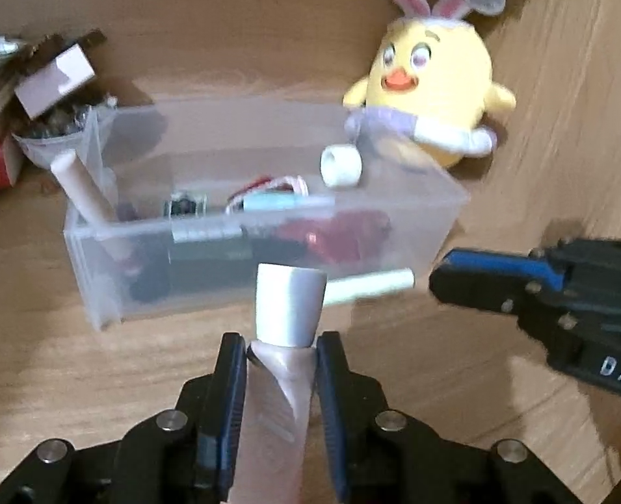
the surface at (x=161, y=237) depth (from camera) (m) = 0.19
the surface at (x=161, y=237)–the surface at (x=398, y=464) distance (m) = 0.16
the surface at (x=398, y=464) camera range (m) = 0.07
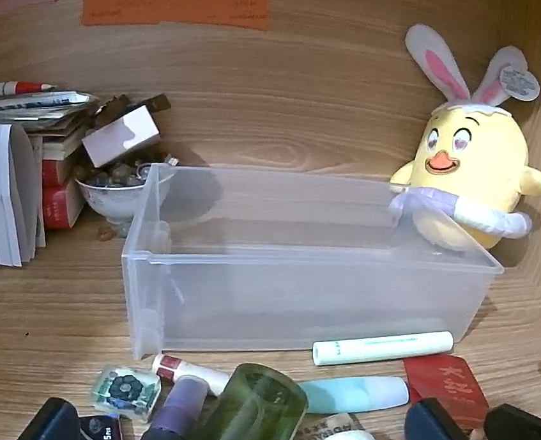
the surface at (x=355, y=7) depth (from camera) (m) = 0.42
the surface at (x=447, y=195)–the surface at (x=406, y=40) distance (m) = 0.21
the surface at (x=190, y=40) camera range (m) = 0.40
